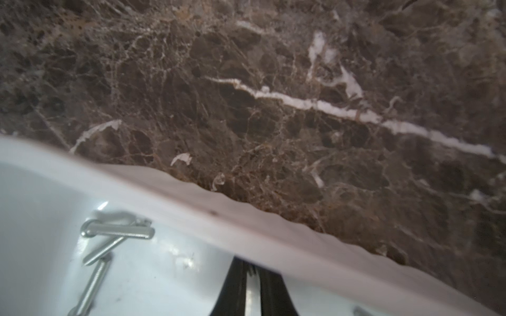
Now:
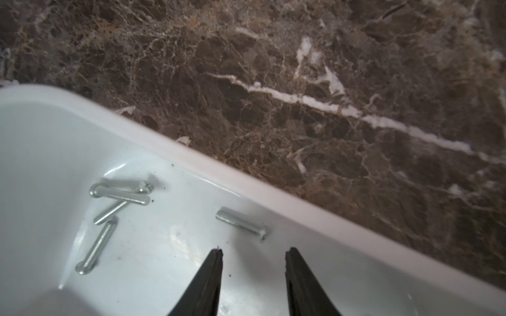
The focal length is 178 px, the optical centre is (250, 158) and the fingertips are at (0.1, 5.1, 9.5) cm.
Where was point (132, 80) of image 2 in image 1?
[114, 88]
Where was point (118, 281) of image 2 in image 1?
out of view
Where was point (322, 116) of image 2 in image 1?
[339, 123]
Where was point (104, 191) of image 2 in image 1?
[98, 229]
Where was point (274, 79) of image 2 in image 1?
[284, 82]
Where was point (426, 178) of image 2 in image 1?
[447, 185]
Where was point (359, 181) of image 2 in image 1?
[380, 192]
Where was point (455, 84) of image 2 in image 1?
[477, 83]
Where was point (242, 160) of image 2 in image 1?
[253, 177]
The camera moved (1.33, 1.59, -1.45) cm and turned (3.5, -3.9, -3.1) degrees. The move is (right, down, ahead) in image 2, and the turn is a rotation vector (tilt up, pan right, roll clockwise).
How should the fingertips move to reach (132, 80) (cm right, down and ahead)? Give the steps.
In image 1: (114, 88)
Lens distortion: small, but non-square pixels can throw off triangulation
Depth ≈ 12.8 cm
Right of the camera ≈ -8.6 cm
Down from the camera ≈ -5.3 cm
From the fingertips = (right, down, depth) − fingertips = (-8.6, -5.3, 12.8) − (0.1, 5.1, 9.5) = (-8.7, -10.4, 3.3) cm
Between the fingers? no
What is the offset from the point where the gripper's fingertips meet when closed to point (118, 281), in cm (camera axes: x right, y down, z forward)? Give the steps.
In image 1: out of view, so can't triangulate
Depth ≈ 11.7 cm
Right of the camera ≈ -8.7 cm
Down from the camera ≈ 7.5 cm
From the fingertips = (right, down, depth) − fingertips = (-8.7, 7.5, 11.7) − (0.1, 5.1, 9.5) = (-8.8, 2.4, 2.2) cm
Between the fingers? no
